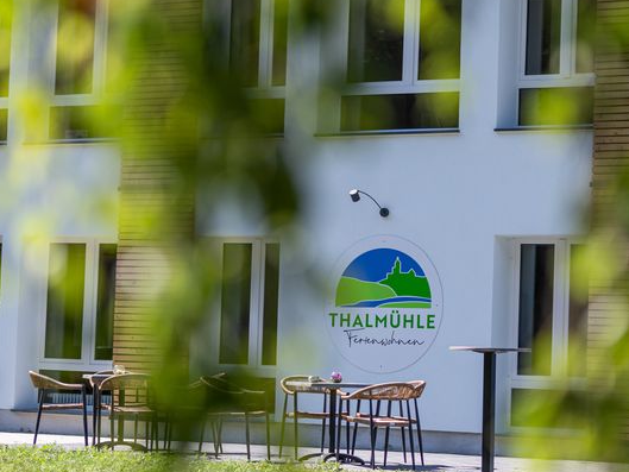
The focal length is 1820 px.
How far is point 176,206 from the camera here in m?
1.22

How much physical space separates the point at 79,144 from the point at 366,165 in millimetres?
295

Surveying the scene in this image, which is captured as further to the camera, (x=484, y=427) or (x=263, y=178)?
(x=484, y=427)

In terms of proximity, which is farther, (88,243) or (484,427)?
(484,427)

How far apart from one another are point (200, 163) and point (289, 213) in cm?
7

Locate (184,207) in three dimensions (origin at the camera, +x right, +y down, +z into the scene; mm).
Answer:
(-87, -19, 1222)

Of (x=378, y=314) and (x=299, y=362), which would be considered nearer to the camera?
(x=299, y=362)

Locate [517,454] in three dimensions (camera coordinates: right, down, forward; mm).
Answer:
(157, 169, 1424)

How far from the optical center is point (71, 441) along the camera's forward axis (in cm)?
1958

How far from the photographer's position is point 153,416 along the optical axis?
129 centimetres

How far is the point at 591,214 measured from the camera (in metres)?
1.48

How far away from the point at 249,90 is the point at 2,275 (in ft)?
1.18

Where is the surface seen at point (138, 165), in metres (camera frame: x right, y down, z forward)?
(-0.12, -0.05, 1.25)

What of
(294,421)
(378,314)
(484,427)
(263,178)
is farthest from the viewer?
(378,314)

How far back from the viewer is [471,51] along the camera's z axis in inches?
74.6

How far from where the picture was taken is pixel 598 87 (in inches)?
57.9

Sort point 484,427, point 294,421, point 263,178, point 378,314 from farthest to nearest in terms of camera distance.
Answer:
point 378,314
point 484,427
point 294,421
point 263,178

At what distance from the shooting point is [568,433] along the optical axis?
145cm

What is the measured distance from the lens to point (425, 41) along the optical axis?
1.55 metres

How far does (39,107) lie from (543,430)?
1.55 feet

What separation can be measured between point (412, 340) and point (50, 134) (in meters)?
18.6

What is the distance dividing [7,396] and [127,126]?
21528 millimetres

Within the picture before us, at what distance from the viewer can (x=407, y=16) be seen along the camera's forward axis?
140cm
